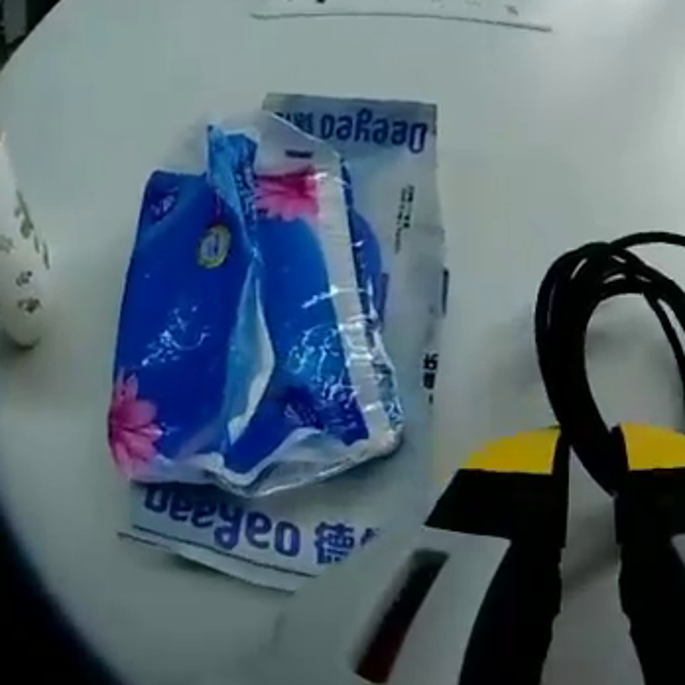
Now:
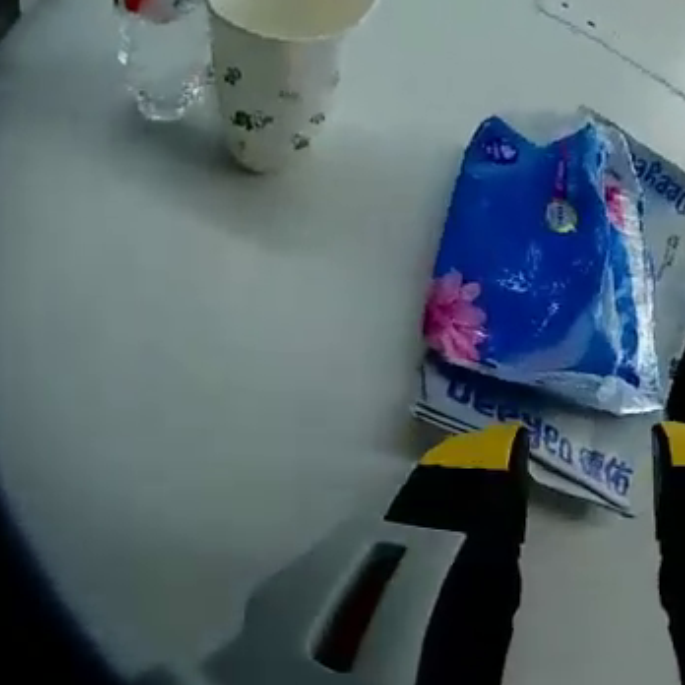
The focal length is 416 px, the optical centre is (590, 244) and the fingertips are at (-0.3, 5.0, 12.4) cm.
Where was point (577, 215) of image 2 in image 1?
[230, 236]
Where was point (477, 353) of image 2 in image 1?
[155, 452]
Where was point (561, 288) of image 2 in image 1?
[211, 337]
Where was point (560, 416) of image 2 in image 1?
[270, 496]
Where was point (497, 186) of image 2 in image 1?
[157, 247]
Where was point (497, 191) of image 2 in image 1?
[157, 254]
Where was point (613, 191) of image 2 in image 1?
[304, 175]
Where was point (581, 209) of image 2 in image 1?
[232, 227]
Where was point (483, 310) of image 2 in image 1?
[150, 401]
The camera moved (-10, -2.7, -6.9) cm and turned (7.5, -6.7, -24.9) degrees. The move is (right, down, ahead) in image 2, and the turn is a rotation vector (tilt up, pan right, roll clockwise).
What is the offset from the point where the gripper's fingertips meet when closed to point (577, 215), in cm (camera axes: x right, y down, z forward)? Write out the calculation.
Same point in image 1: (230, 236)
Lens distortion: too large to triangulate
Depth by eye: about 19.2 cm
Right of the camera = (x - centre x) * depth / focal length = (577 - 590) * 19.2 / 416 = -0.6 cm
Down from the camera = (y - centre y) * depth / focal length = (215 - 244) * 19.2 / 416 = -1.3 cm
Offset = (right, down, depth) - fingertips = (-0.6, -1.3, 19.2) - (-0.3, 5.0, 12.4) = (-0.3, -6.3, 6.8) cm
Between the fingers? no
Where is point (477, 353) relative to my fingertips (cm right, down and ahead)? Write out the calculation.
Same point in image 1: (155, 452)
Lens distortion: too large to triangulate
Depth by eye: about 13.5 cm
Right of the camera: about -3.9 cm
Down from the camera: about 3.7 cm
Offset = (right, down, depth) - fingertips = (-3.9, 3.7, 13.5) - (-0.3, 5.0, 12.4) = (-3.6, -1.3, 1.1) cm
Between the fingers? maybe
